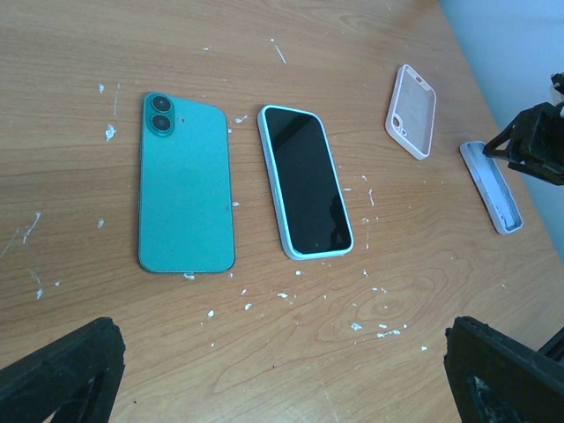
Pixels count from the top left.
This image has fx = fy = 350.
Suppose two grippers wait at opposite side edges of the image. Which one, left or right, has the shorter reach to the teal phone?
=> left
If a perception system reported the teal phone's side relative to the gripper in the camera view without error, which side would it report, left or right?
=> left
